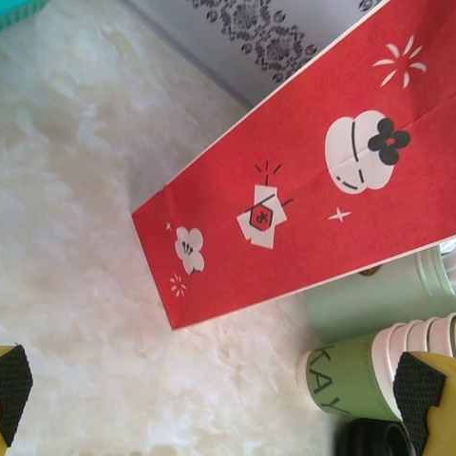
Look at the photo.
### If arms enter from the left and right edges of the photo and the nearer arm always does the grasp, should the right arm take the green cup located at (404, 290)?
yes

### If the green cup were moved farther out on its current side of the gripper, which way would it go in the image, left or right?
right

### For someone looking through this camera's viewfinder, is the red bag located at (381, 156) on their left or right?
right

